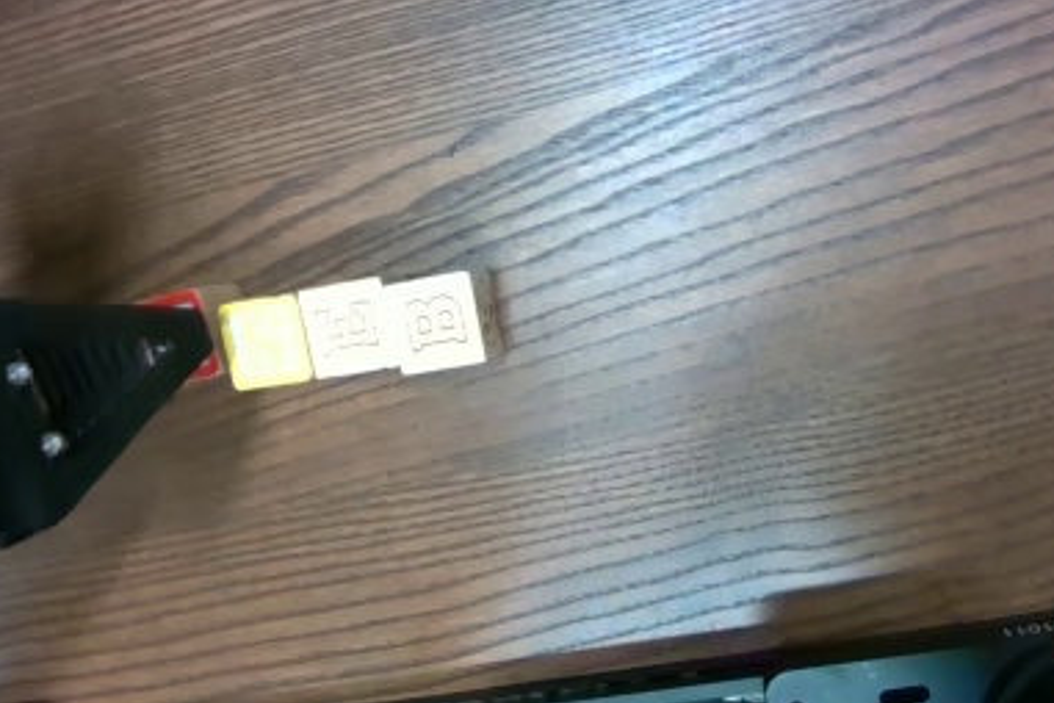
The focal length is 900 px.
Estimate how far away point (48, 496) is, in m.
0.243
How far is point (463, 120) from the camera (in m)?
0.307
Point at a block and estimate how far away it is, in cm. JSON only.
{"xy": [438, 311], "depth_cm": 29.3}
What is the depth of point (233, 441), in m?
0.350
